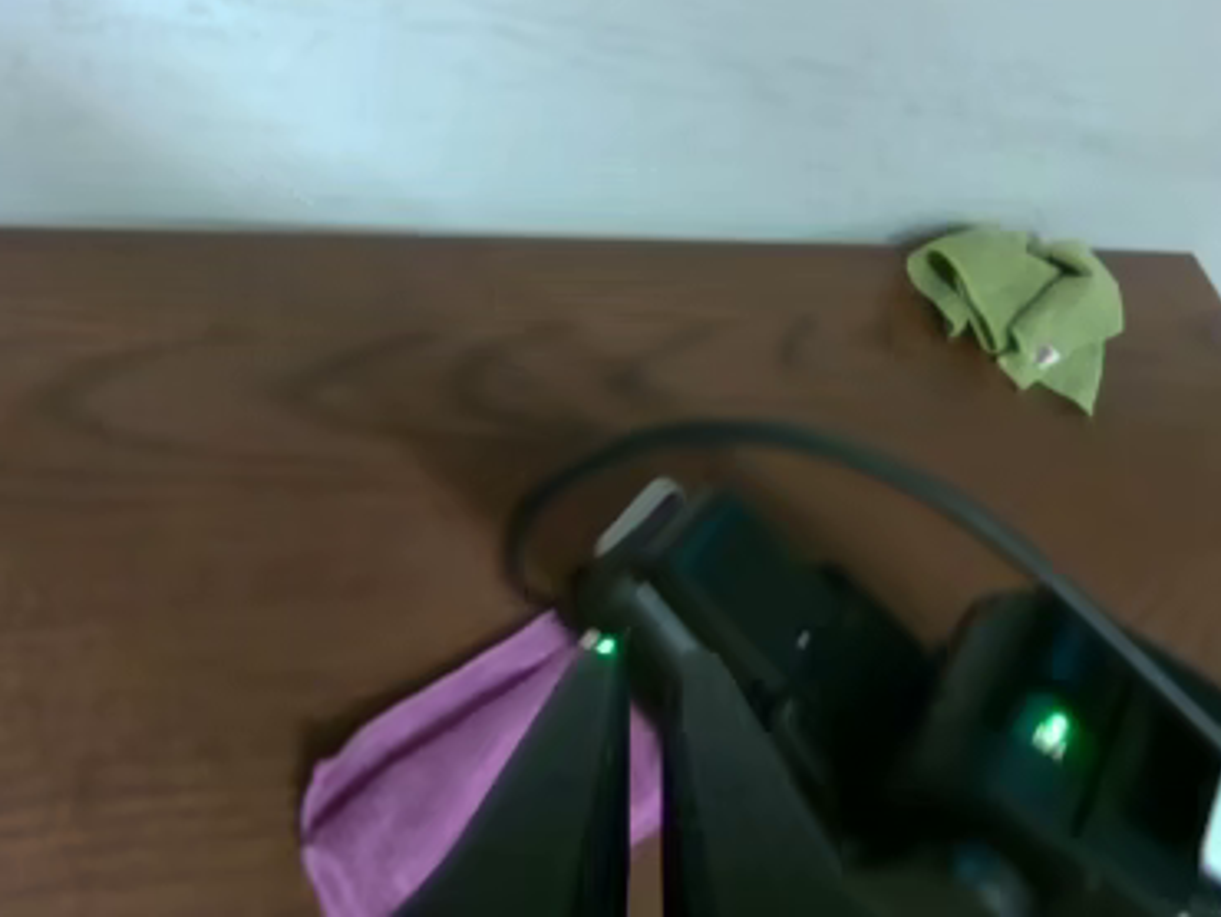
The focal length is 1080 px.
20 cm of clearance, enough for the cloth seen at column 1021, row 288? Return a boolean. True
Work out how far the cloth seen at column 1021, row 288 is from the camera's viewpoint. Tell me briefly. Roughly 81.5 cm.
